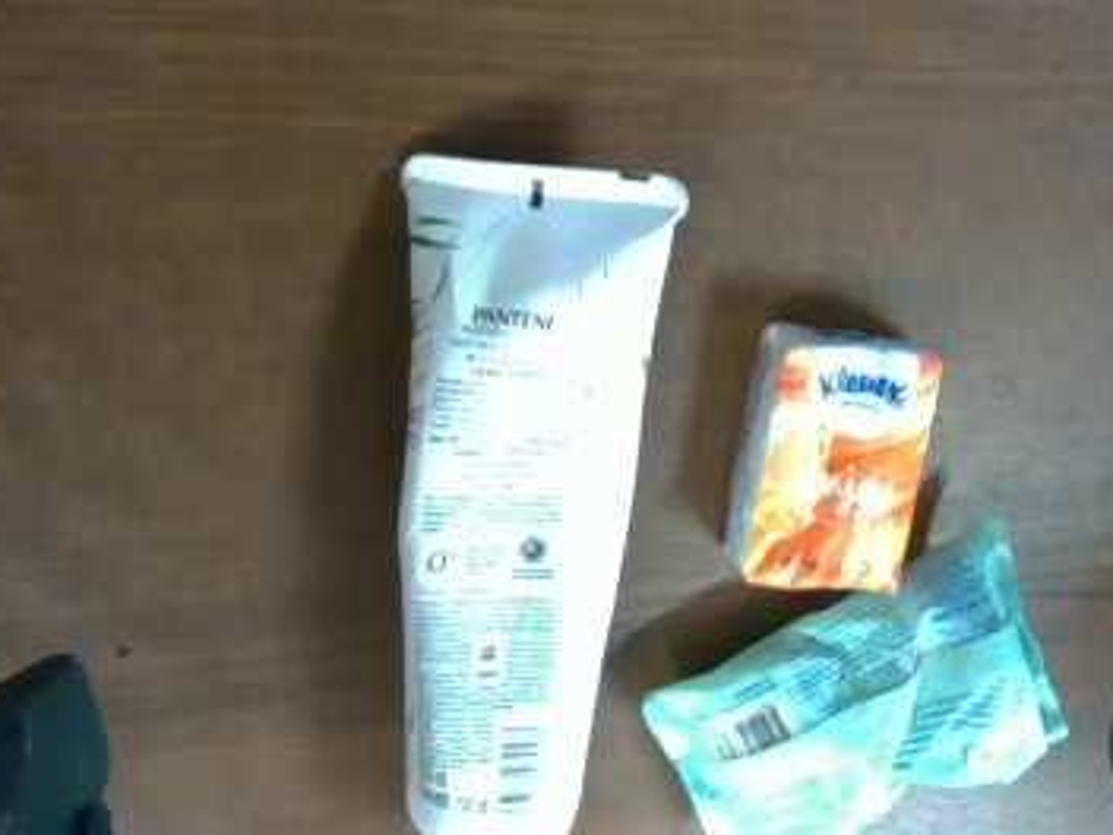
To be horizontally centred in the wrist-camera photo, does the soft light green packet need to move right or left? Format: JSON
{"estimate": "left"}

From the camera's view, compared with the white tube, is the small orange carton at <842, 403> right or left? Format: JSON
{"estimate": "right"}

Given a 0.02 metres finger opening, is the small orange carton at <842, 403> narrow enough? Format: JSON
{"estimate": false}

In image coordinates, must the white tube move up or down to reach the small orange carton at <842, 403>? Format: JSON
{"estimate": "down"}

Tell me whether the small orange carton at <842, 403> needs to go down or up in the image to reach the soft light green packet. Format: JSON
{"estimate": "down"}

